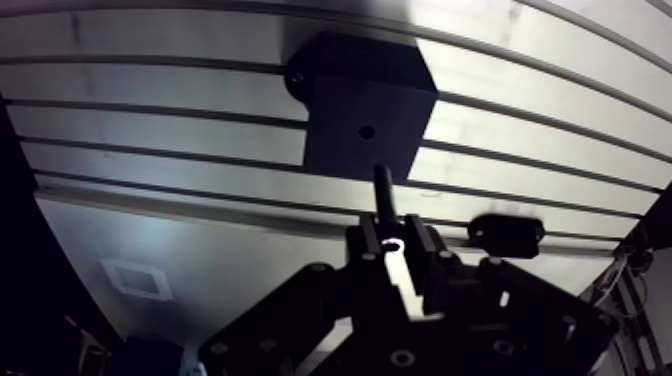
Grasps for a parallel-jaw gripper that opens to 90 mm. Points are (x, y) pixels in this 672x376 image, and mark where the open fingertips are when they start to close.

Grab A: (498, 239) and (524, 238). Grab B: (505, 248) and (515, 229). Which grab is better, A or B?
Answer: B

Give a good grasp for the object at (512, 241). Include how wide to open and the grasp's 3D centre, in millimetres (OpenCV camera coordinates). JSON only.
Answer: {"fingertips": [[508, 254], [529, 223]], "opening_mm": 56, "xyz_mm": [225, 55, 395]}

